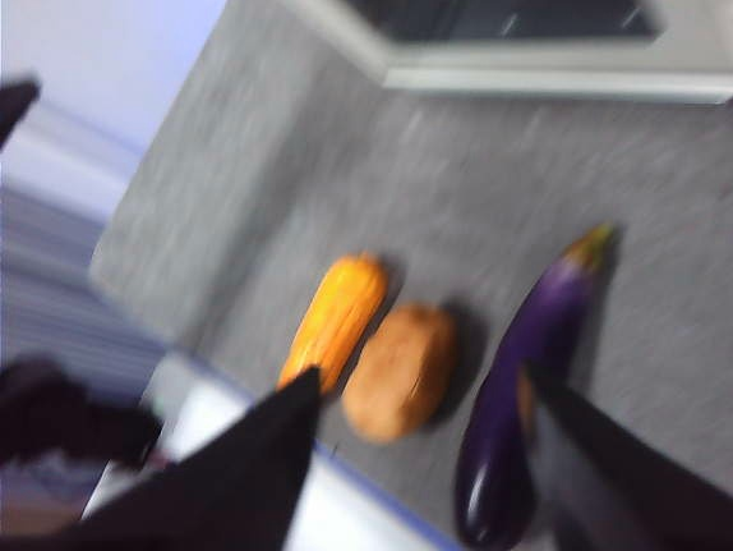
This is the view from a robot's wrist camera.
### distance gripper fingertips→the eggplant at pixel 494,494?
about 20.5 cm

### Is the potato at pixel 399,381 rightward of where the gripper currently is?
no

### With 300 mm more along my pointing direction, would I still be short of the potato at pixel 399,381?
no

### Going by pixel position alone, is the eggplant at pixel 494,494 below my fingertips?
yes

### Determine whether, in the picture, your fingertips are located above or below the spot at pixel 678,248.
below

